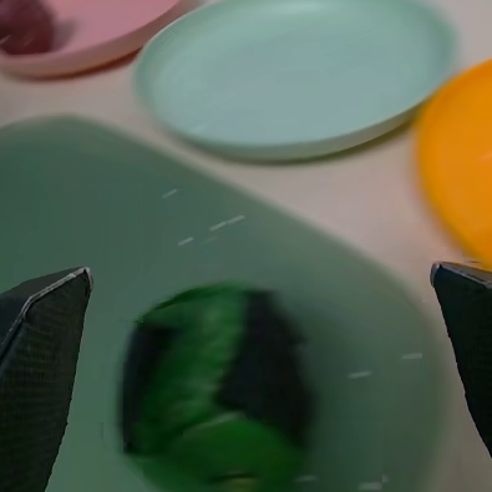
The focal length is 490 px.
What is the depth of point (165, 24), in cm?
37.7
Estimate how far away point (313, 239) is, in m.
0.217
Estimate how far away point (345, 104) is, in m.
0.277
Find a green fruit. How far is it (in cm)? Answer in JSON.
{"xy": [217, 394], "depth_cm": 11.9}
